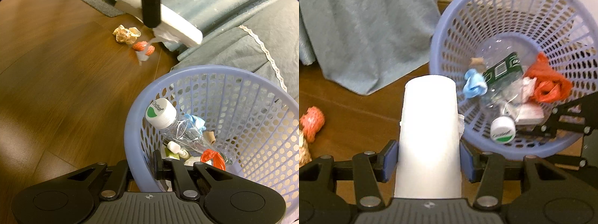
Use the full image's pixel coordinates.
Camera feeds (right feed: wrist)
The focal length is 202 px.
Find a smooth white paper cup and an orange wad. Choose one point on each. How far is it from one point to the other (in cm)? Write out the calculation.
Smooth white paper cup: at (429, 137), depth ~ 12.7 cm
Orange wad: at (312, 123), depth ~ 35.0 cm
Gap across the image ~ 23.8 cm
Depth gap = 35.0 - 12.7 = 22.3 cm
Distance = sqrt(gap across the image**2 + depth gap**2) = sqrt(23.8**2 + 22.3**2) = 32.6 cm
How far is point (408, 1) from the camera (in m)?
0.411
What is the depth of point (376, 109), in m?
0.421
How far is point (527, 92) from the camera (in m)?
0.268
